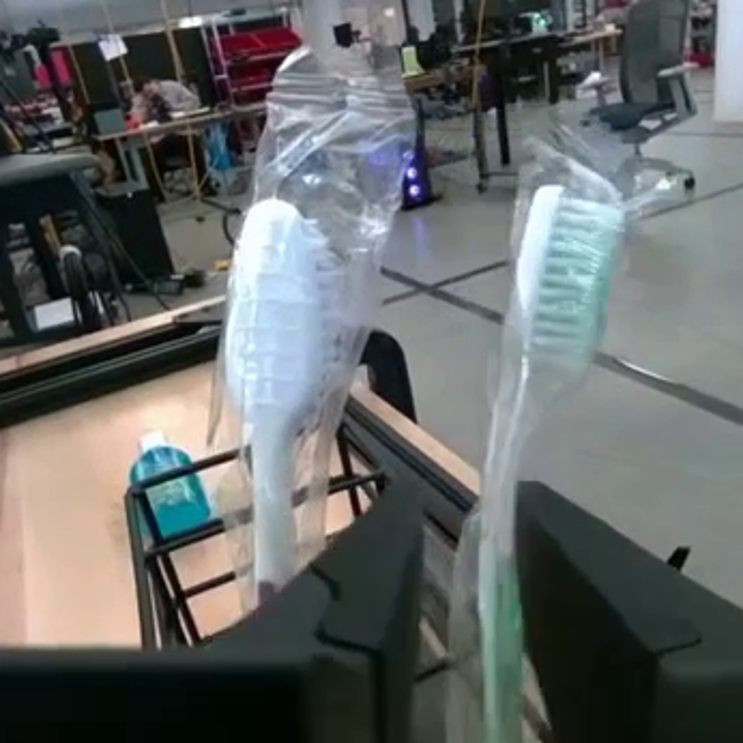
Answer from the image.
Distance from the fingertips to the toothbrush @ <275, 346>: 3.9 centimeters.
